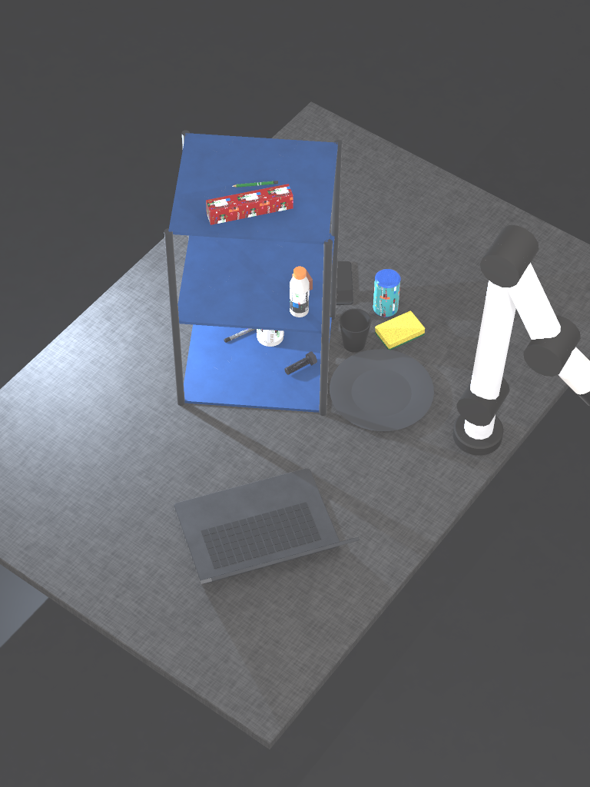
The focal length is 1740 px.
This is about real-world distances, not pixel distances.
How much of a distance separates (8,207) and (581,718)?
2544 mm

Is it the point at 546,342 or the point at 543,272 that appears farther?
the point at 543,272

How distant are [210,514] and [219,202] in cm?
76.6

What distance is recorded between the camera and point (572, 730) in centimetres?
461.2

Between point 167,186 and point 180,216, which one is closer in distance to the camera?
point 180,216

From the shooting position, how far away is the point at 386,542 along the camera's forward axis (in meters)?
4.104

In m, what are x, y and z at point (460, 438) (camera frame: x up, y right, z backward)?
(-0.110, 0.405, -4.249)

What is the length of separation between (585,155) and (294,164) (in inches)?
86.89

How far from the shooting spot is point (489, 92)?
20.125ft

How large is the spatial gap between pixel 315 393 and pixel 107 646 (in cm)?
97.8

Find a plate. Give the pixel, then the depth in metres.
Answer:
(381,390), 4.379 metres

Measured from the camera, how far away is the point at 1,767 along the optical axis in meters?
4.536

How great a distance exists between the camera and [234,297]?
4.153 m

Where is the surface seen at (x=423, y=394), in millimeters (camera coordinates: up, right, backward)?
(-3, 323, -4361)

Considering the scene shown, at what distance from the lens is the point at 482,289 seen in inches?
180.87

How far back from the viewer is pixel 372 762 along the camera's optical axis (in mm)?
4551

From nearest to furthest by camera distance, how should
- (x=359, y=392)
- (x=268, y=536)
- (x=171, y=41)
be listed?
(x=268, y=536) < (x=359, y=392) < (x=171, y=41)

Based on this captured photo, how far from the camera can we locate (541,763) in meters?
4.553

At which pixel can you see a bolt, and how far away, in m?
[302, 363], 4.396 m
